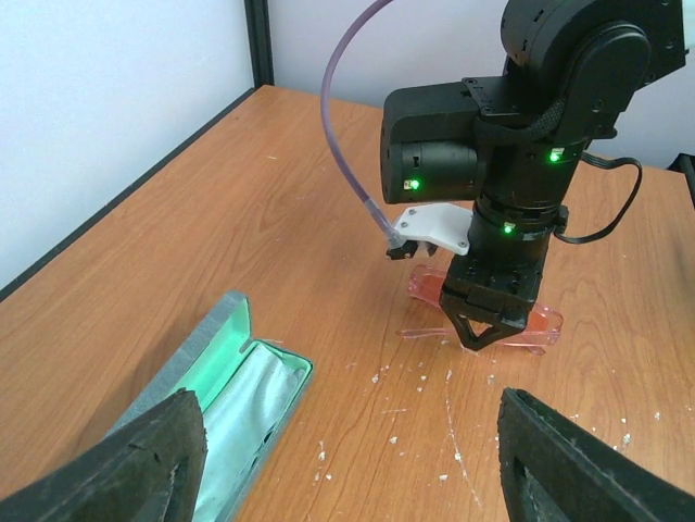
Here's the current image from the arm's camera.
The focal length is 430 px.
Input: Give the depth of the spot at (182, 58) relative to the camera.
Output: It's about 0.631 m away.
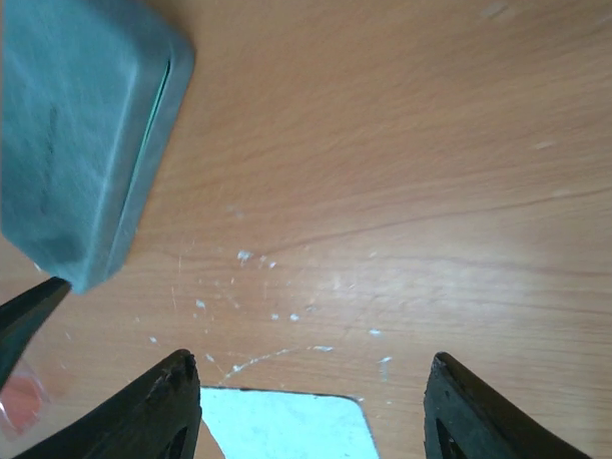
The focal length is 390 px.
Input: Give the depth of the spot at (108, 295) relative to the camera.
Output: It's about 0.278 m away.
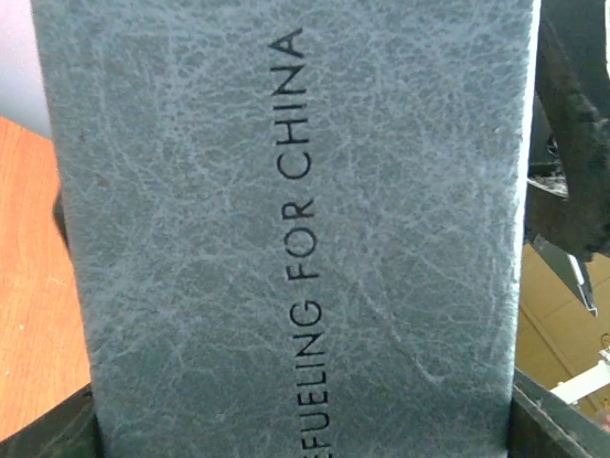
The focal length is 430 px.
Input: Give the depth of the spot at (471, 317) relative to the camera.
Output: It's about 0.062 m away.
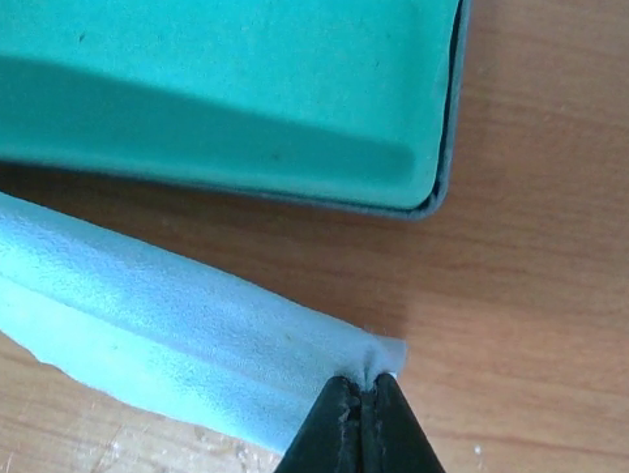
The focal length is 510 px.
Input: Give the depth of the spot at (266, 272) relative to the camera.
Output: It's about 0.145 m away.
